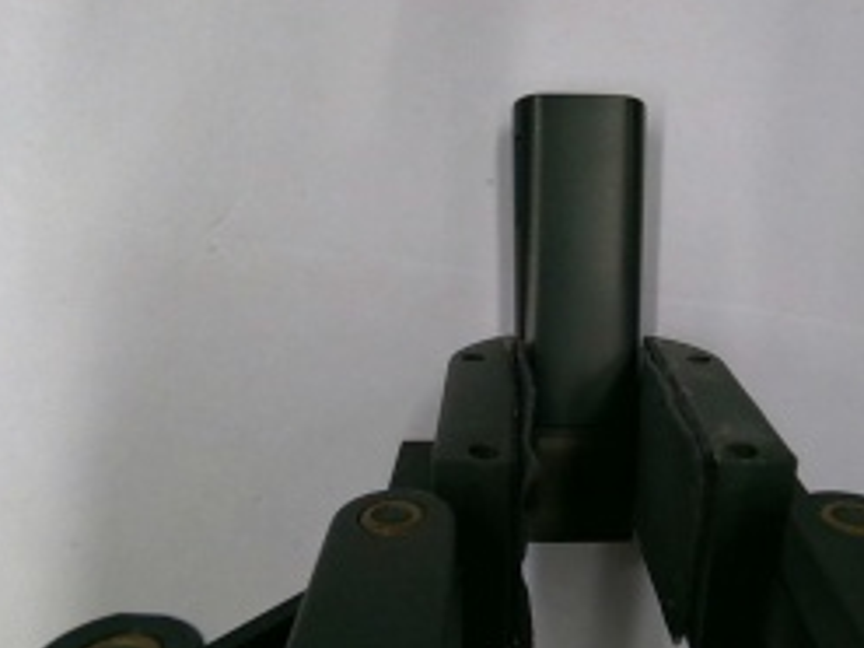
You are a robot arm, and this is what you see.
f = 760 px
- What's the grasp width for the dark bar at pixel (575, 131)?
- about 15 mm
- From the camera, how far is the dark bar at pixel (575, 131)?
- about 94 mm
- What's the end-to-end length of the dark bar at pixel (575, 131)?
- about 55 mm
